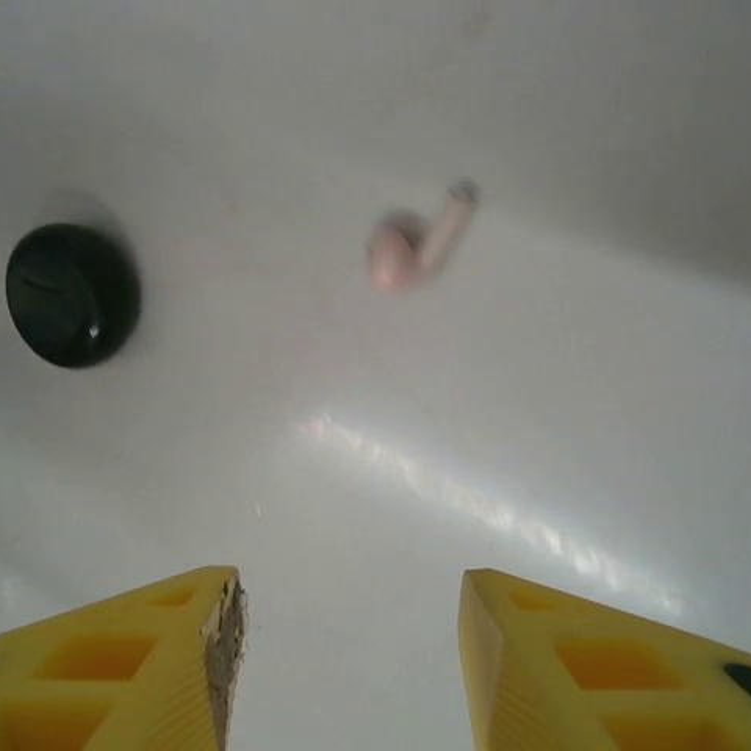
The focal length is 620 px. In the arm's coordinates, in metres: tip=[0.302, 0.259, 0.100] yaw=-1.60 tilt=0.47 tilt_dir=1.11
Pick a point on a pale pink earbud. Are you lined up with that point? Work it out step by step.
Pale pink earbud: at (412, 241)
Where the gripper would land: (479, 425)
Offset right in the image ≈ -0.020 m
Offset up in the image ≈ 0.048 m
Image right, in the arm's axes = (cos(yaw), sin(yaw)) = (cos(-1.60), sin(-1.60)) = (-0.029, -1.000)
Image up, in the arm's axes = (-sin(yaw), cos(yaw)) = (1.000, -0.029)
Move = offset right × image right + offset up × image up = -0.020 × (-0.029, -1.000) + 0.048 × (1.000, -0.029) = (0.049, 0.019) m
Target = tip + move = (0.302, 0.259) + (0.049, 0.019) = (0.351, 0.278) m
Distance to move = √(0.049² + 0.019²) = 0.053 m
Lined up (within 0.02 m)? 0.053 ≥ 0.02, so no
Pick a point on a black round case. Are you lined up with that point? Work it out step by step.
Black round case: at (72, 296)
Where the gripper would land: (479, 425)
Offset right in the image ≈ -0.128 m
Offset up in the image ≈ 0.029 m
Image right, in the arm's axes = (cos(yaw), sin(yaw)) = (cos(-1.60), sin(-1.60)) = (-0.029, -1.000)
Image up, in the arm's axes = (-sin(yaw), cos(yaw)) = (1.000, -0.029)
Move = offset right × image right + offset up × image up = -0.128 × (-0.029, -1.000) + 0.029 × (1.000, -0.029) = (0.033, 0.127) m
Target = tip + move = (0.302, 0.259) + (0.033, 0.127) = (0.335, 0.386) m
Distance to move = √(0.033² + 0.127²) = 0.131 m
Lined up (within 0.02 m)? 0.131 ≥ 0.02, so no
